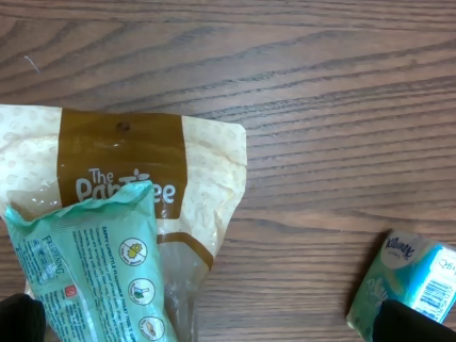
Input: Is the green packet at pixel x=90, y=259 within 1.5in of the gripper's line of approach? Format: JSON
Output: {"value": false}
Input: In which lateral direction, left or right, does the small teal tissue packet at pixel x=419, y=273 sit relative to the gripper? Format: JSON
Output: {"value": "right"}
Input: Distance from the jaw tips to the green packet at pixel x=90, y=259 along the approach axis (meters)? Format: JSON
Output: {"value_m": 0.059}
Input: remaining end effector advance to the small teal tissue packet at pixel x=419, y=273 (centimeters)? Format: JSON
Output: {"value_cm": 8.4}
